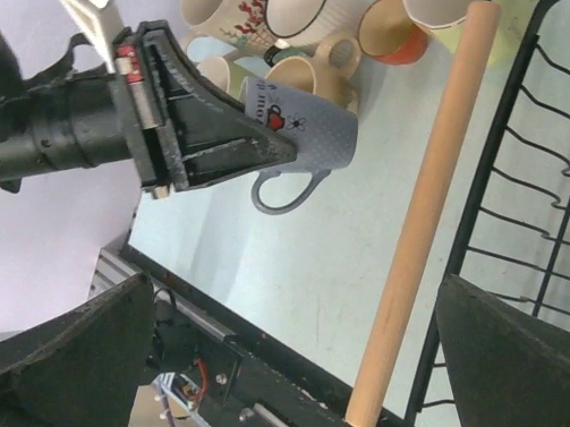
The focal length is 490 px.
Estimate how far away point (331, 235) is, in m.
0.557
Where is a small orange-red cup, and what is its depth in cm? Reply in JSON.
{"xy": [393, 40], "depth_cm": 50.6}
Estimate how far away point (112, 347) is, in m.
0.113
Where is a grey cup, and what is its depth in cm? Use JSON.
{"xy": [311, 120], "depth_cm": 34.8}
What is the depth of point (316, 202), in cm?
57.8
